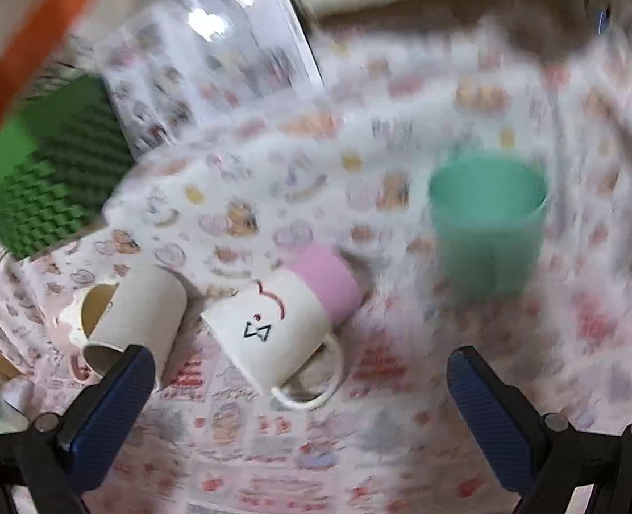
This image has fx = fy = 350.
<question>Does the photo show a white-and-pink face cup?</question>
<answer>yes</answer>
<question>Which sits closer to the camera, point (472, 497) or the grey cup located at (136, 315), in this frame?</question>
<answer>point (472, 497)</answer>
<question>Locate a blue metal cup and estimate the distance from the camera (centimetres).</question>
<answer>This image doesn't seem to have a blue metal cup in it.</answer>
